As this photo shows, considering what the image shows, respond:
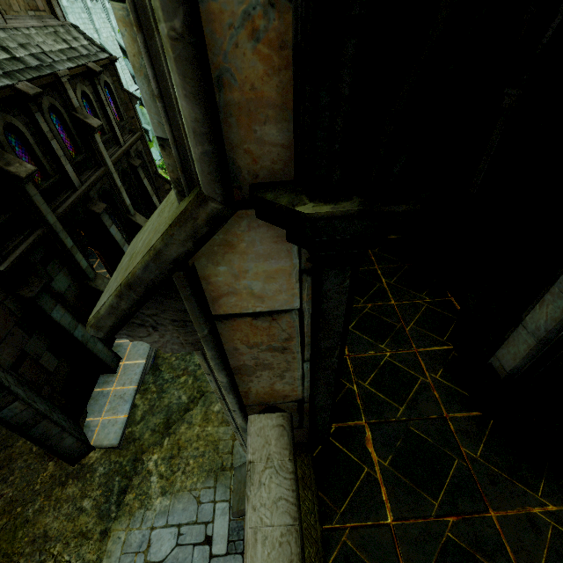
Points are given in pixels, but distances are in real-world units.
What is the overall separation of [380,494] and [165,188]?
20916 mm

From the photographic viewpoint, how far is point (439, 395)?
3.71m

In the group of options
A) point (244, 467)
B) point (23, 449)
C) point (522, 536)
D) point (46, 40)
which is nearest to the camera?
point (522, 536)

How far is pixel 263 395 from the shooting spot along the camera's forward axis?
2.46m

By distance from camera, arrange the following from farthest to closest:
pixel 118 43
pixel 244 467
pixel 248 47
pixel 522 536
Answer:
pixel 118 43
pixel 244 467
pixel 522 536
pixel 248 47

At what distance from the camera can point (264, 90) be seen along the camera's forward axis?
93cm

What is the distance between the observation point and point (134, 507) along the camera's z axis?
8492mm

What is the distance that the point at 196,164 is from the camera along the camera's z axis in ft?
3.35

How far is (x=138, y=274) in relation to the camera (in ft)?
4.39

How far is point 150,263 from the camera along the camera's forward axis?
129cm

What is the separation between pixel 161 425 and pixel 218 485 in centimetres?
293

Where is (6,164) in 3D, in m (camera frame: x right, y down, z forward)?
(-7.90, -3.37, 8.09)

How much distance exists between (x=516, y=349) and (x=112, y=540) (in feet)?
36.3

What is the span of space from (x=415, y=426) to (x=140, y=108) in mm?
31537

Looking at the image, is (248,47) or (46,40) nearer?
(248,47)

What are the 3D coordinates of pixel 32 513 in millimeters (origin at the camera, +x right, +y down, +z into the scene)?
(-7283, 6793, 8250)

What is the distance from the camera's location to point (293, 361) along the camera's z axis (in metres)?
2.11

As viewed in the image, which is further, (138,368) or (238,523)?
(138,368)

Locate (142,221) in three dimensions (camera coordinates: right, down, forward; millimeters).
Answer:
(-7561, -3268, 15266)

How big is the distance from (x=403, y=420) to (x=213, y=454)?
26.5 ft

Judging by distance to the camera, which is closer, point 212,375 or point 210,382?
point 212,375

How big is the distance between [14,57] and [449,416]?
15590mm

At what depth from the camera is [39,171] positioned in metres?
9.95
